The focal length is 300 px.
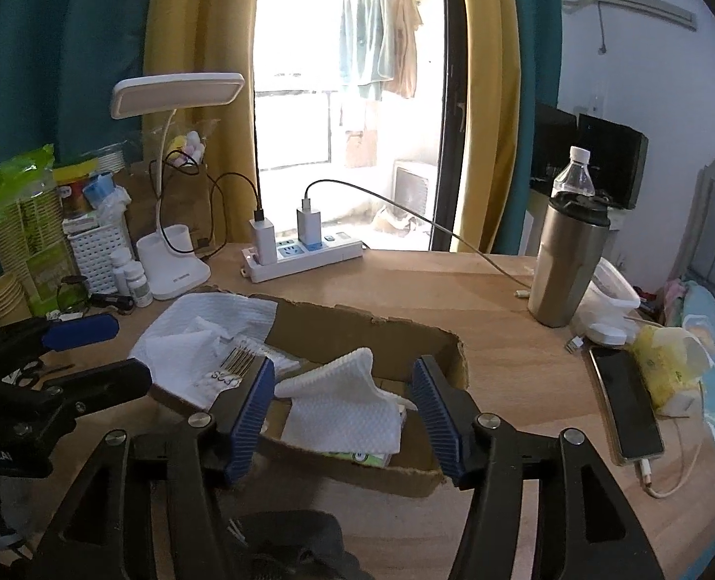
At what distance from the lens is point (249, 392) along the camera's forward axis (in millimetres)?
92

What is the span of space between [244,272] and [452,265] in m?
0.332

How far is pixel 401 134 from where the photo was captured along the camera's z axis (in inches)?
61.93

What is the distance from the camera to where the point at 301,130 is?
72.07 inches

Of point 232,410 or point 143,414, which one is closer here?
point 232,410

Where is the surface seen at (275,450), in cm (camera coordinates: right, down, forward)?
(-5.4, 10.9, 18.0)

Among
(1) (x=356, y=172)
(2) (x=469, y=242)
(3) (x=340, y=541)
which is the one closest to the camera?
(3) (x=340, y=541)

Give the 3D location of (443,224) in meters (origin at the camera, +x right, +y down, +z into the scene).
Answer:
(0.389, -0.292, 1.307)

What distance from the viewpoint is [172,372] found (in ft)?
0.721

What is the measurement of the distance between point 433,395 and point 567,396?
263 mm

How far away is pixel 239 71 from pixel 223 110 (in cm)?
8.4

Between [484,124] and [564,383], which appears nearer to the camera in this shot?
[564,383]

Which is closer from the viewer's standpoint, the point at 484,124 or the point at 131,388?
the point at 131,388

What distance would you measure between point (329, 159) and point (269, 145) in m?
0.432

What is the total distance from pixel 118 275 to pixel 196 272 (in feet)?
0.419

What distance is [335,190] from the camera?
7.054 ft

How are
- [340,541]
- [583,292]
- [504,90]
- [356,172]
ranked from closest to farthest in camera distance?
[340,541]
[583,292]
[504,90]
[356,172]

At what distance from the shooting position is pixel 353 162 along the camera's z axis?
189.4 centimetres

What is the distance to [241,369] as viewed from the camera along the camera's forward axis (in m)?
0.242

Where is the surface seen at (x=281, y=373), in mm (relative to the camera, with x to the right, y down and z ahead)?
(-67, 75, 257)

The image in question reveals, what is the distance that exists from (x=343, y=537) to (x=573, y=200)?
398mm

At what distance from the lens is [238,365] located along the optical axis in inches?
9.63

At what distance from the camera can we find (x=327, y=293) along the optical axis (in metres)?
0.413
